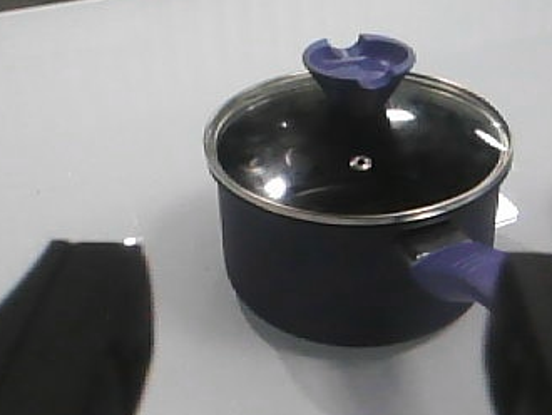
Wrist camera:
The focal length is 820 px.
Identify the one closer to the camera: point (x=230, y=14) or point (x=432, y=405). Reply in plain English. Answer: Point (x=432, y=405).
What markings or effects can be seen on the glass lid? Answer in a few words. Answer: Bright, shiny light reflections
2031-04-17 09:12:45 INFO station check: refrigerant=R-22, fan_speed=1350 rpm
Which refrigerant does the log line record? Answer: The log line records the refrigerant as R-22.
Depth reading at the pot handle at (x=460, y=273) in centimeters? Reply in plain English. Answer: That's 35.6 centimetres.
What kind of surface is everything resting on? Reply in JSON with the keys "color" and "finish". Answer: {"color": "light grey or white", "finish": "smooth and plain"}
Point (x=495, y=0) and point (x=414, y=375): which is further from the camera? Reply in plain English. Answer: Probably point (x=495, y=0).
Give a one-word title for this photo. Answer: Saucepan
